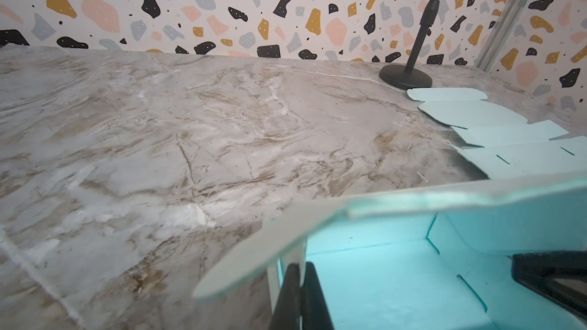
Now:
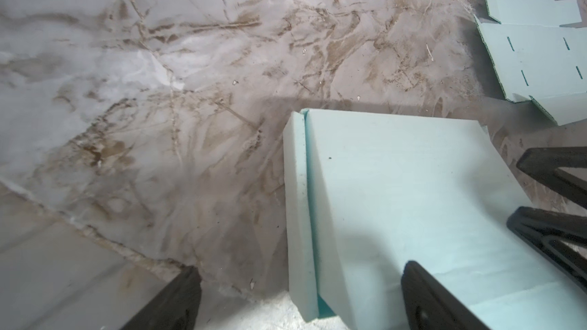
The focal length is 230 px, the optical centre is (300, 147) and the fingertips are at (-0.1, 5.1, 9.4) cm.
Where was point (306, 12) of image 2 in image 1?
[309, 164]
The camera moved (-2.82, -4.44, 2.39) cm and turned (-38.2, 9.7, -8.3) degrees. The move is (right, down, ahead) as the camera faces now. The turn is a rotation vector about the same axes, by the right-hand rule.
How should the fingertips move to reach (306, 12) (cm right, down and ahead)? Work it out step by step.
In image 1: (309, 164)
Lens distortion: small
Without the rotation = (309, 164) rotated by (38.2, -9.7, 8.3) degrees = (276, -10)
Disparity in x = 276 - 306 = -30 px
Pixels from centre = 276 - 300 = -24 px
Depth = (focal length * move right - pixels from centre * move ahead) / disparity = (230 * (-2.82) - (-24) * 2.39) / (-30) = (-648.6 - (-57.36)) / (-30) = -591.24 / (-30) = 19.7 cm
Right of the camera: about 0.5 cm
Down from the camera: about -10.8 cm
Offset = (right, down, depth) - fingertips = (0.5, -10.8, 19.7) - (-0.1, 5.1, 9.4) = (0.6, -15.9, 10.3) cm
If I closed now, would that point be between the fingertips? no
